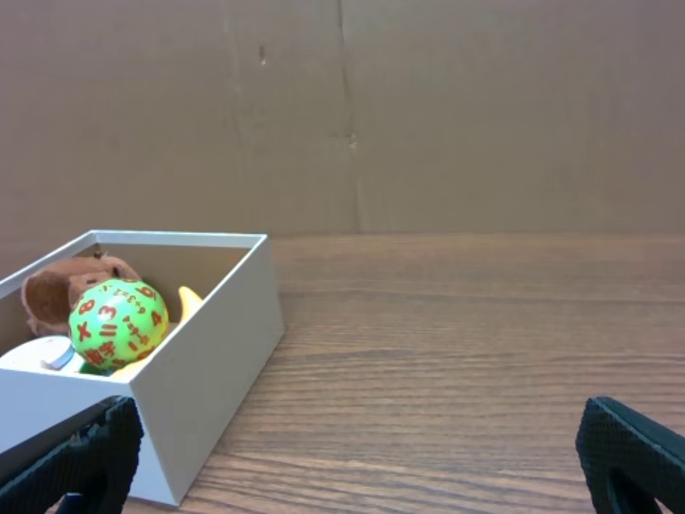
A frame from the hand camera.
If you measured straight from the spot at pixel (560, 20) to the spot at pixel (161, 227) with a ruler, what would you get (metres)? 0.583 metres
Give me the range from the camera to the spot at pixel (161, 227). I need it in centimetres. 69.4 centimetres
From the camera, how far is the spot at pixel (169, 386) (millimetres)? 270 millimetres
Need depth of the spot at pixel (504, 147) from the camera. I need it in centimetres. 56.0 centimetres
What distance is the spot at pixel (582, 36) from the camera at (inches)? 19.4 inches
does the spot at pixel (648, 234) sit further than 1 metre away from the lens No
